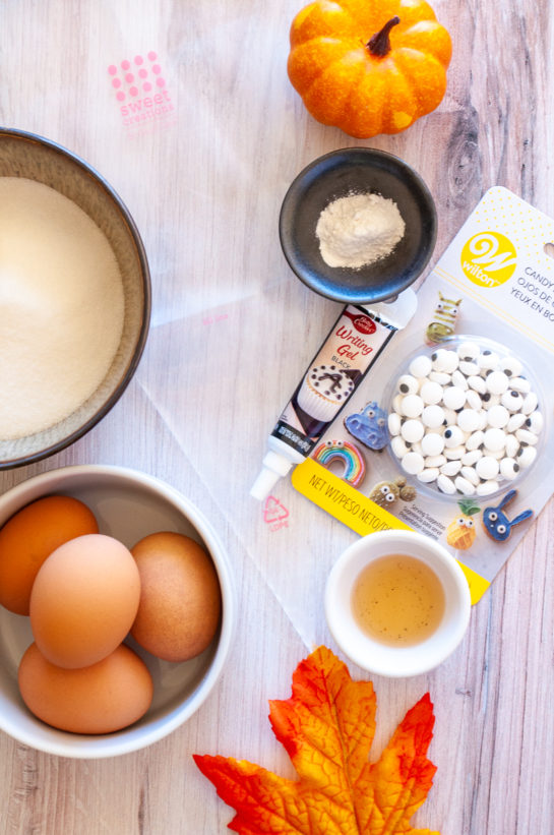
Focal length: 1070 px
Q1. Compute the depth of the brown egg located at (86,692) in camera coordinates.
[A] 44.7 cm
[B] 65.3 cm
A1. [A]

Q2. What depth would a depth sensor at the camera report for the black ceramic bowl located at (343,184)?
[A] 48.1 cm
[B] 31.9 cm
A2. [A]

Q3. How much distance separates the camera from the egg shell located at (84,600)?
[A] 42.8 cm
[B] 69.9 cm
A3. [A]

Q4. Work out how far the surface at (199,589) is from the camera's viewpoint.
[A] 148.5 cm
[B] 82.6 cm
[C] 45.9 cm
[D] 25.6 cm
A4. [C]

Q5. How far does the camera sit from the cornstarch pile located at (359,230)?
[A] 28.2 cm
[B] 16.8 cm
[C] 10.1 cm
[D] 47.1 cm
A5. [D]

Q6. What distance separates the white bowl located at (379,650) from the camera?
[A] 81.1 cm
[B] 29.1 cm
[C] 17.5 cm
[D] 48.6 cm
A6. [D]

